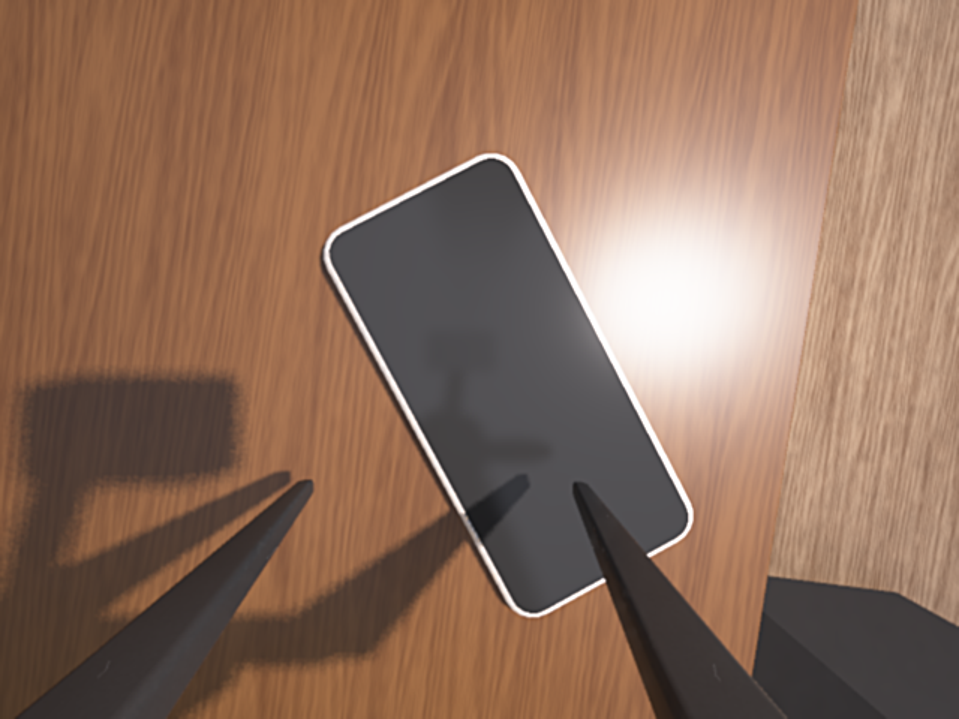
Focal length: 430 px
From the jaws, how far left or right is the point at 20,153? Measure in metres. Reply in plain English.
Laterally, the point at 20,153 lies away from the gripper tips by 0.153 m left.
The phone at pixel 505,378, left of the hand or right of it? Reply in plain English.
Relative to the end effector, the phone at pixel 505,378 falls on the right.
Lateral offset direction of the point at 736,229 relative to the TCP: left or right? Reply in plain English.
To grasp the point at 736,229, the jaws have to slide right.
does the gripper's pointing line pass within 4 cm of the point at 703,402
nope
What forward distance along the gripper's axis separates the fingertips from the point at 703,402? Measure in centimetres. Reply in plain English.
The forward distance from the fingertips along the approach axis to the point at 703,402 is 3.9 cm.
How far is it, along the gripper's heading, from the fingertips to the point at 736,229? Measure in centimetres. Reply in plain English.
The approach depth from the fingertips to the point at 736,229 is about 5.4 cm.
